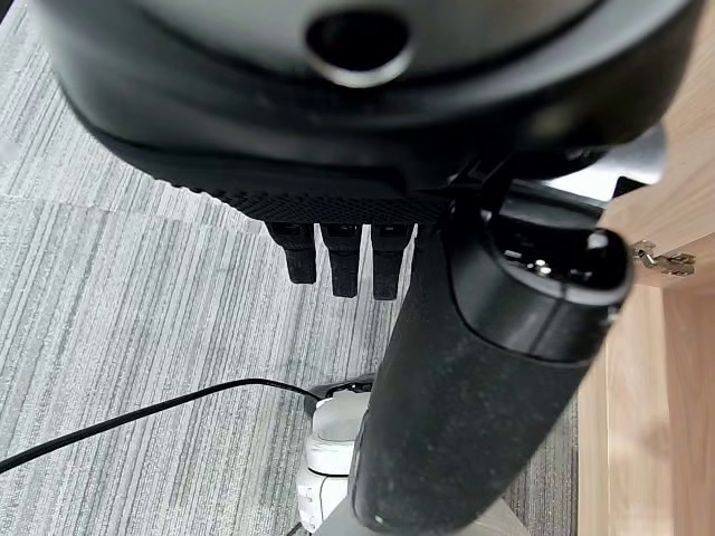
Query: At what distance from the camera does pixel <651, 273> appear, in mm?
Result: 535 millimetres.
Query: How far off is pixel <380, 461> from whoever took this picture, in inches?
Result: 3.0 inches.
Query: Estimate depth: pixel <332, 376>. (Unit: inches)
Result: 21.7 inches.
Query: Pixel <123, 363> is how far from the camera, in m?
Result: 0.517 metres.
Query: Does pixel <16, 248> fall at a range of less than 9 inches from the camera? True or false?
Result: False.
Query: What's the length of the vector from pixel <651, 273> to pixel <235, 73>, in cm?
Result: 67.3 centimetres.
